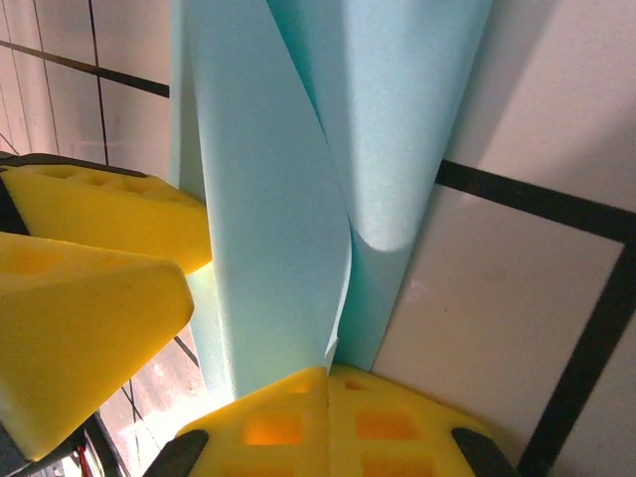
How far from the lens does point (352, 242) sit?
7.9 centimetres

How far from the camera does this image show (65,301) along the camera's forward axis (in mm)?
69

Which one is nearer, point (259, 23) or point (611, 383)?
point (611, 383)

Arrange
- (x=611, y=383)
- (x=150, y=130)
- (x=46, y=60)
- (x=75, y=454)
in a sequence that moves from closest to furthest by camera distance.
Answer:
(x=611, y=383)
(x=150, y=130)
(x=46, y=60)
(x=75, y=454)

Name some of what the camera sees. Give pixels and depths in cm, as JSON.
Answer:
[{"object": "paper", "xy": [269, 199], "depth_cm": 8.7}]

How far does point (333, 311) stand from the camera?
8.6 centimetres

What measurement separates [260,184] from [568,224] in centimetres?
5.9

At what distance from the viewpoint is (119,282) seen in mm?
76

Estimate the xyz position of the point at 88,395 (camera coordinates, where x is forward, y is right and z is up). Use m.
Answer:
(0.075, -0.044, -0.029)

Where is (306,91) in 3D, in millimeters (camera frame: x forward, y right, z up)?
(77, -2, 30)

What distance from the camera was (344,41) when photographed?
6.9 centimetres

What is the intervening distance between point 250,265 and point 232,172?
0.075 feet

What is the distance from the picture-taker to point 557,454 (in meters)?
0.06

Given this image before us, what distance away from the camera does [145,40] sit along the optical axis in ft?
0.43

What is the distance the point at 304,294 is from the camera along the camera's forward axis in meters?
0.09

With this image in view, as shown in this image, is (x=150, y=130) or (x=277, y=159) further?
(x=150, y=130)

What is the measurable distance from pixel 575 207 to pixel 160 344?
80mm
